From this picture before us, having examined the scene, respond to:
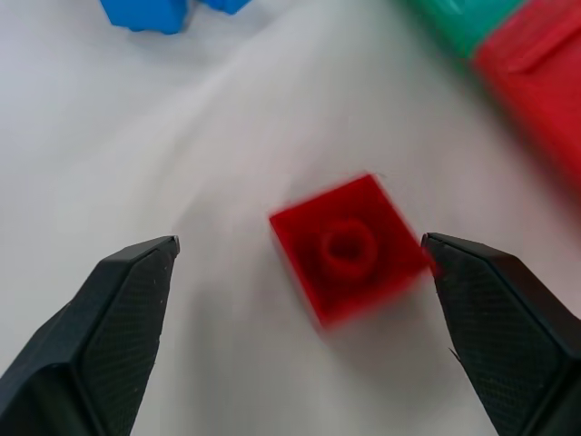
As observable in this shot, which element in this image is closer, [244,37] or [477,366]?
[477,366]

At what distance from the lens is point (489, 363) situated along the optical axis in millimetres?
71

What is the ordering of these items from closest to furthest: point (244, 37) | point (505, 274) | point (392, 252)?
1. point (505, 274)
2. point (392, 252)
3. point (244, 37)

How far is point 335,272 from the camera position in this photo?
10.3 centimetres

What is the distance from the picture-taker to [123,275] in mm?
69

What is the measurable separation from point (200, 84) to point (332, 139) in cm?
6.3

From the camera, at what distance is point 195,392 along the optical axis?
0.103 metres

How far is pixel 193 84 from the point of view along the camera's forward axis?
0.504ft

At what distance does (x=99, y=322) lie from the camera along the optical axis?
0.060 metres

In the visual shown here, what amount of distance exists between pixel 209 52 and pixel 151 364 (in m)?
0.134

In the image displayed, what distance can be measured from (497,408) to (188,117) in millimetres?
137

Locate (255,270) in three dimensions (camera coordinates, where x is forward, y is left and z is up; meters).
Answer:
(0.118, 0.010, -0.017)

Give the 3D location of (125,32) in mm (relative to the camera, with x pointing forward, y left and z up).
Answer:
(169, 76, 88)

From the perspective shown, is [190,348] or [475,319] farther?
[190,348]

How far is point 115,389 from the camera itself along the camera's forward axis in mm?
64

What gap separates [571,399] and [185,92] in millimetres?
154

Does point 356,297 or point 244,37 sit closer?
point 356,297

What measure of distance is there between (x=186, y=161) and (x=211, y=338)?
67 millimetres

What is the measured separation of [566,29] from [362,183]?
0.230ft

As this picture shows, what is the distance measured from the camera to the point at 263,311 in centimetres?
11.3

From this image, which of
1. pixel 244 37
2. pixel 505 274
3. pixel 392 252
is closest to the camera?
pixel 505 274

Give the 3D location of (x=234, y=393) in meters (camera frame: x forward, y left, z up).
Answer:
(0.104, 0.015, -0.051)

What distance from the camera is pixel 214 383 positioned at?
4.12 inches
